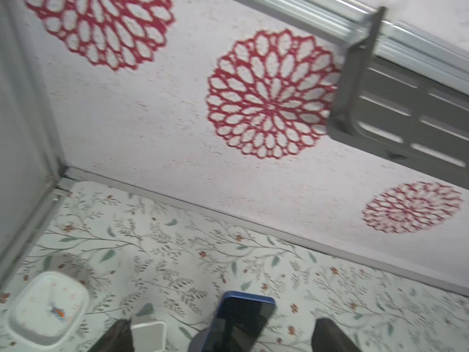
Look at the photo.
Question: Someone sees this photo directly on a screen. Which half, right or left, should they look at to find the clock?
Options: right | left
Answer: left

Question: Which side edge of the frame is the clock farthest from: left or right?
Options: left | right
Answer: right

